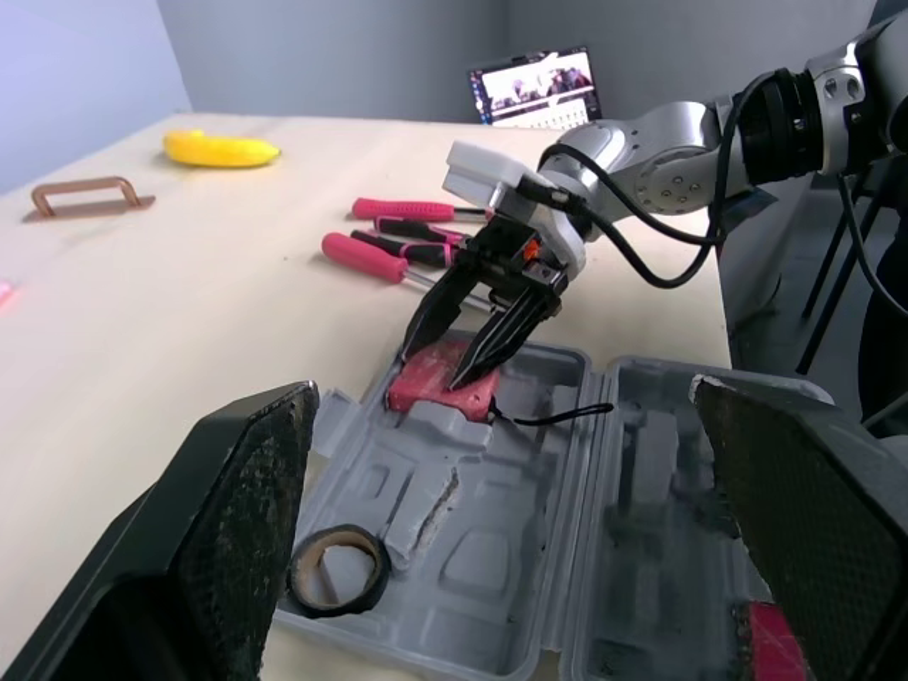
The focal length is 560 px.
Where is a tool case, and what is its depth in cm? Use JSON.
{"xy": [578, 538], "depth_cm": 24.2}
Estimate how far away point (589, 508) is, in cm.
25.5
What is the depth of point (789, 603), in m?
0.075
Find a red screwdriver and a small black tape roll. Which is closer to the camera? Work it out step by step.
Red screwdriver: at (355, 254), depth ≈ 46.5 cm
Small black tape roll: at (345, 535), depth ≈ 25.0 cm
Depths: 25.0 < 46.5
Answer: small black tape roll
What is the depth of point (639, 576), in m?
0.230
